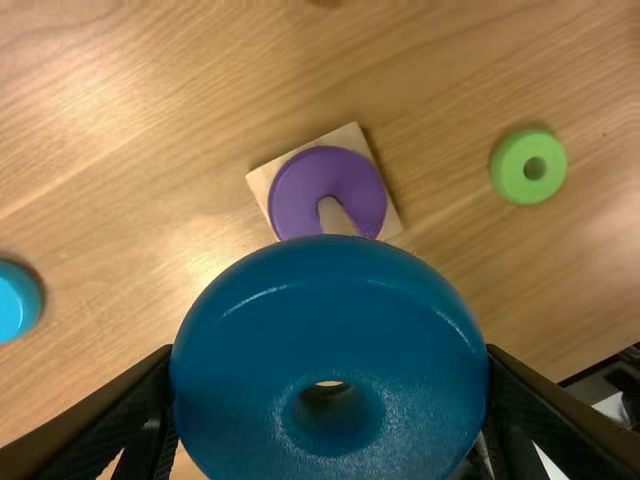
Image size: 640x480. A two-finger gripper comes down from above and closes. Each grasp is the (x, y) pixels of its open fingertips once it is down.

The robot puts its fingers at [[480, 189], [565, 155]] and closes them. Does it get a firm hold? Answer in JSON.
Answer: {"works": true}

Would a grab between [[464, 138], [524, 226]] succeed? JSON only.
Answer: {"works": false, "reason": "slips"}

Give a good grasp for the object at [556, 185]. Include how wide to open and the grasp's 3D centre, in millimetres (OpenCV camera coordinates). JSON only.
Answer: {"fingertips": [[513, 215], [530, 115]], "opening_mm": 74, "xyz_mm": [147, -53, 289]}

